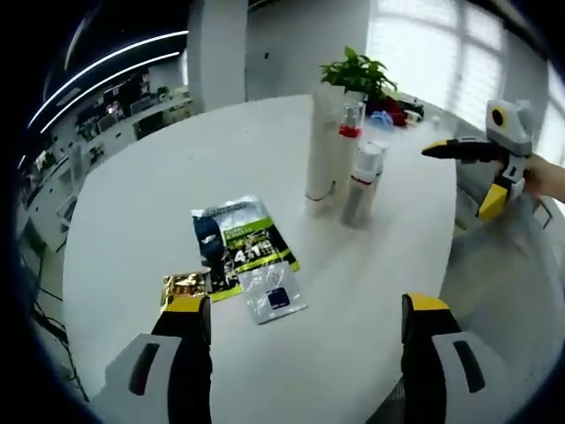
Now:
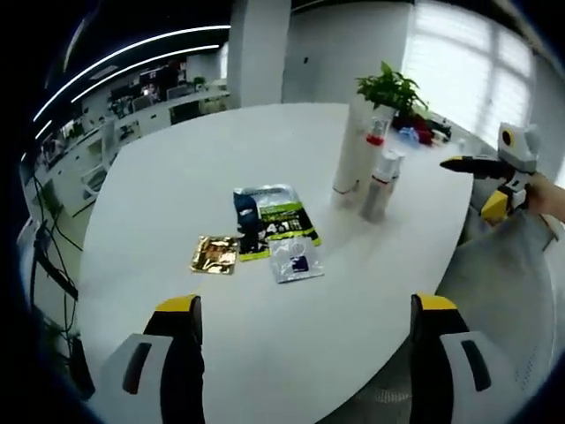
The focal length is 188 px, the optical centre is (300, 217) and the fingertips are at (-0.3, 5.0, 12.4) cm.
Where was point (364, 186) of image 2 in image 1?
[342, 188]
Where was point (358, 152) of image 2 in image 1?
[330, 148]
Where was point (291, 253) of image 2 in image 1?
[267, 286]
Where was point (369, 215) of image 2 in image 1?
[351, 221]
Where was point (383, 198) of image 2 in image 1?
[367, 200]
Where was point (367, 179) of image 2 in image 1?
[345, 180]
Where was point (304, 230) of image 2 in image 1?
[278, 253]
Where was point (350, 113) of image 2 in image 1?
[314, 102]
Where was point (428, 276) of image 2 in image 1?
[425, 278]
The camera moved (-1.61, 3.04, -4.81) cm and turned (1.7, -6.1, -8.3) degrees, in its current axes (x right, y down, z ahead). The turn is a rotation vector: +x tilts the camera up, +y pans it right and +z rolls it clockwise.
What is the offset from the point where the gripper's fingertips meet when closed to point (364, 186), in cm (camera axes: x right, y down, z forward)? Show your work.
Match in image 1: (342, 188)
Lens distortion: small
Corrected for the turn = (342, 188) rotated by (-1.7, 6.1, 8.3) degrees = (367, 201)
Shift in y = 201 - 186 = 15 px
Pixels from centre = 201 - 217 = -16 px
Depth = (focal length · move down - pixels from centre · move ahead) / shift = (188 · 3.04 - (-16) · (-4.81)) / 15 = (571.52 - 76.96) / 15 = 494.56 / 15 = 33.0 cm
Right of the camera ≈ 11.8 cm
Down from the camera ≈ -5.7 cm
From the fingertips = (right, down, depth) - fingertips = (11.8, -5.7, 33.0) - (-0.3, 5.0, 12.4) = (12.1, -10.7, 20.6) cm
If I closed now, would that point be between the fingertips? no
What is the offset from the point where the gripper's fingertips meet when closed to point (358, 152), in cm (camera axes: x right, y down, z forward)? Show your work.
Match in image 1: (330, 148)
Lens distortion: small
Corrected for the turn = (330, 148) rotated by (-1.7, 6.1, 8.3) degrees = (360, 159)
Shift in y = 159 - 152 = 7 px, too small to triangulate
Depth ≈ 27.2 cm
Right of the camera ≈ 9.2 cm
Down from the camera ≈ -10.3 cm
From the fingertips = (right, down, depth) - fingertips = (9.2, -10.3, 27.2) - (-0.3, 5.0, 12.4) = (9.5, -15.3, 14.8) cm
If I closed now, would that point be between the fingertips? no
